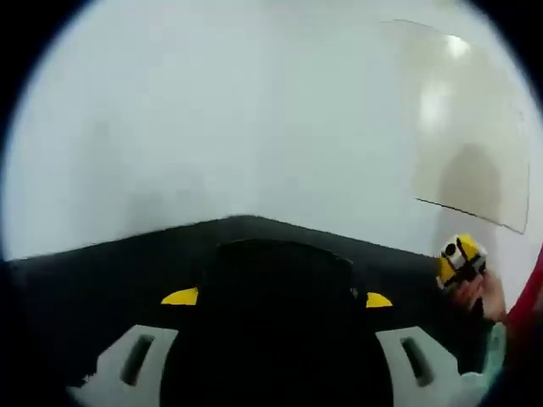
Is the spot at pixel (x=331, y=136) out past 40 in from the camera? No.
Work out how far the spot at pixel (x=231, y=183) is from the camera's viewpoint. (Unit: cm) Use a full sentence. Measured from the camera, the spot at pixel (x=231, y=183) is 53.6 cm away.
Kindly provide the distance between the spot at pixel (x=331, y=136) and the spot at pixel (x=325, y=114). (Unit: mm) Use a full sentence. The estimated distance from the spot at pixel (x=325, y=114) to the spot at pixel (x=331, y=136) is 76 mm.
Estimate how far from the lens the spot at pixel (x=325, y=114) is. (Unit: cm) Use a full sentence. The distance from the camera to the spot at pixel (x=325, y=114) is 46.6 cm.
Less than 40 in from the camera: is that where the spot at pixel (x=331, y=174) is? Yes.
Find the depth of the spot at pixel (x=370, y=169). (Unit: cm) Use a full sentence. Relative to the camera, the spot at pixel (x=370, y=169) sits at a depth of 43.2 cm.
